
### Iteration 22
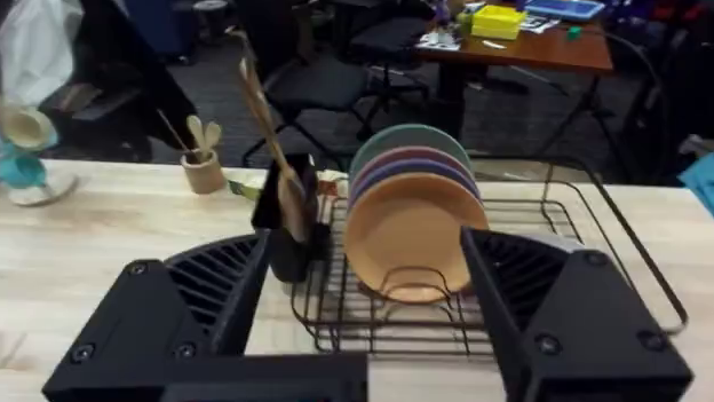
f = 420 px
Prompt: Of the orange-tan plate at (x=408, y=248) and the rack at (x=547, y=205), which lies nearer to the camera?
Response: The orange-tan plate

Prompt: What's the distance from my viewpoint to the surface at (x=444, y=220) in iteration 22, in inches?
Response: 20 inches


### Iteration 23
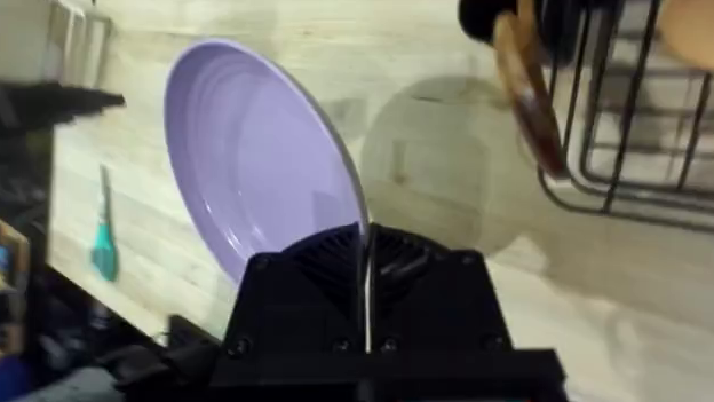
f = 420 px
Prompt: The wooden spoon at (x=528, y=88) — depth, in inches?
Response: 6 inches

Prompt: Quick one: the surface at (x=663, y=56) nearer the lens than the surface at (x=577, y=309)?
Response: Yes

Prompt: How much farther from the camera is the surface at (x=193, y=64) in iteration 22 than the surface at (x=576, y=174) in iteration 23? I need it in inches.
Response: 129 inches

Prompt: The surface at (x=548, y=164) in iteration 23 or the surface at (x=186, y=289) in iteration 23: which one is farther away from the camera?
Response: The surface at (x=186, y=289) in iteration 23

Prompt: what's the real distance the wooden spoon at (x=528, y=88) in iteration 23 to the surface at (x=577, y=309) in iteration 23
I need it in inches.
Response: 11 inches

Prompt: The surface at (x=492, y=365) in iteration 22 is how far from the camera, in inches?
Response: 19 inches

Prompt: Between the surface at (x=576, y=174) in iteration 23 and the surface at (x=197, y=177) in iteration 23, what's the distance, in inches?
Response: 12 inches

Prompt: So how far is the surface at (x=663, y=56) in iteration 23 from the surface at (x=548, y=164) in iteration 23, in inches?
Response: 9 inches

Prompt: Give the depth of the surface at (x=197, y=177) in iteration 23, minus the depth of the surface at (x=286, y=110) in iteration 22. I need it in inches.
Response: -71 inches

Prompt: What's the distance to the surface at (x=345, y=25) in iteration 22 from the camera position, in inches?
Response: 90 inches

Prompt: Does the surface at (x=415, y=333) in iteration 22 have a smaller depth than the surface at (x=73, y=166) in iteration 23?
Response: Yes

